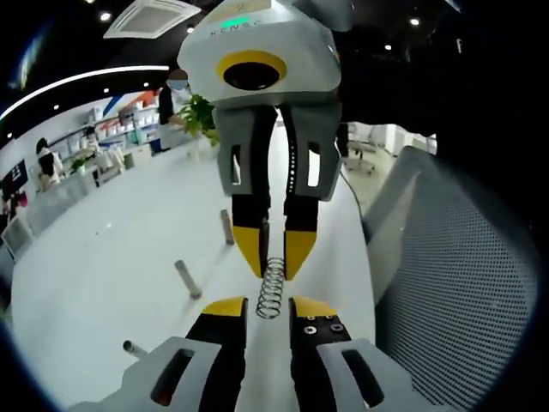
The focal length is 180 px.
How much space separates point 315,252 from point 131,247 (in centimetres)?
33.2

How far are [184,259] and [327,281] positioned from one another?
20.6cm

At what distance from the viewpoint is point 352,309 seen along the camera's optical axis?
0.561ft

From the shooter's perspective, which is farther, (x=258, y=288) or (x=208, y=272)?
(x=208, y=272)

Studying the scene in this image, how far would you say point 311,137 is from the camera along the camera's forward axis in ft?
0.337

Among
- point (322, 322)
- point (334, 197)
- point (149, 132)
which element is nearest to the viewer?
point (322, 322)

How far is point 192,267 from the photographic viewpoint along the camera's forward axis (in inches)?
9.32

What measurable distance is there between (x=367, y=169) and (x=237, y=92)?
129.49 inches

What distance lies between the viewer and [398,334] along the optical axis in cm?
13.5

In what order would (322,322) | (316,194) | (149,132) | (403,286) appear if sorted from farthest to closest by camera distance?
(149,132) > (403,286) > (316,194) > (322,322)

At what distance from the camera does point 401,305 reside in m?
0.159

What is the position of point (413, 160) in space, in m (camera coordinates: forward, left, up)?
(0.212, -0.221, 0.081)

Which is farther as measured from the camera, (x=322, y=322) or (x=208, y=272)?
(x=208, y=272)

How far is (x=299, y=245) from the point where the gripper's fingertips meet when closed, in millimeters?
40

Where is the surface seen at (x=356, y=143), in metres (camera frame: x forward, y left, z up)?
(3.408, -1.805, 1.477)

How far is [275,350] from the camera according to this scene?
13.9 centimetres

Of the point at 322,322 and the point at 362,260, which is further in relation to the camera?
the point at 362,260

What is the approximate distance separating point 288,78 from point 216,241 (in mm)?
263

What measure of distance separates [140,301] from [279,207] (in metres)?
0.302

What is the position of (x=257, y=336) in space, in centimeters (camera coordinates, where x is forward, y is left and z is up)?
(15.3, 1.4, -12.5)

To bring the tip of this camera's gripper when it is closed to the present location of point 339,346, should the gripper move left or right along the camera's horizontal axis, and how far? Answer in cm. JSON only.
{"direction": "right", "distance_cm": 2.2}

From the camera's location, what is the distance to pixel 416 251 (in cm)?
17.8

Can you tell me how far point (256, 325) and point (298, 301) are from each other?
10.1cm

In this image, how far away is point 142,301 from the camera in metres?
0.176

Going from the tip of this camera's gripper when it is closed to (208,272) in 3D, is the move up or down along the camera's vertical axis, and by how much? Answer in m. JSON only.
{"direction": "down", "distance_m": 0.023}

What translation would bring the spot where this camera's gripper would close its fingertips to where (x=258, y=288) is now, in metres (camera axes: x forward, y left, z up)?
(0.091, 0.020, -0.033)

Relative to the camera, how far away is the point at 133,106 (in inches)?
95.57
